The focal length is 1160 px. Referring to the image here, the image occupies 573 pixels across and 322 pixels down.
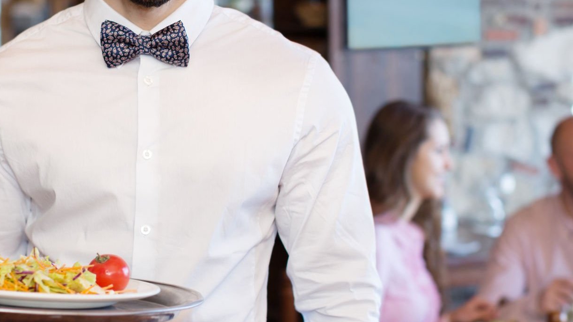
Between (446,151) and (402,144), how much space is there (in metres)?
0.17

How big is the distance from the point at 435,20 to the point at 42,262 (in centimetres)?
235

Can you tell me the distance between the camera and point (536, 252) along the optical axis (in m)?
3.54

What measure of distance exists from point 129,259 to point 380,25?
2.12m

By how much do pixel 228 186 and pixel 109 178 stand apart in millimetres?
161

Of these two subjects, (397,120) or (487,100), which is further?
(487,100)

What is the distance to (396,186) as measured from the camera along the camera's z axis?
328cm

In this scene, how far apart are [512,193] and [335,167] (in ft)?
10.1

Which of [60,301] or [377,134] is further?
[377,134]

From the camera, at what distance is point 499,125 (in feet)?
15.0

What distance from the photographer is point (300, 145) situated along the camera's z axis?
1619 mm

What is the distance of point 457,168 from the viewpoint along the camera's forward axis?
4.57 metres

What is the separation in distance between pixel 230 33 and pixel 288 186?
24 centimetres

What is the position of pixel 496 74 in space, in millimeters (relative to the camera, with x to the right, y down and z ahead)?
(832, -343, 4550)

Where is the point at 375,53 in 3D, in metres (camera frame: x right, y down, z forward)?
(0.33, -0.40, 4.21)

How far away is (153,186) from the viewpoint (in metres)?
1.58

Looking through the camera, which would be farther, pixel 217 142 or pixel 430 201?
pixel 430 201

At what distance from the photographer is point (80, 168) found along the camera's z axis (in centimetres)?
158

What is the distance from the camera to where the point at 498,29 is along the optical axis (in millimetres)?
4544

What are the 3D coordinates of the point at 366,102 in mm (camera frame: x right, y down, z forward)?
(290, -213, 4174)

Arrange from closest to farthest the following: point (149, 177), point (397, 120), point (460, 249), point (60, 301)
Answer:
point (60, 301) < point (149, 177) < point (397, 120) < point (460, 249)

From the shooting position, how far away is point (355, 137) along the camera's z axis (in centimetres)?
163

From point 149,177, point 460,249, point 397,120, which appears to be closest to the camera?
point 149,177
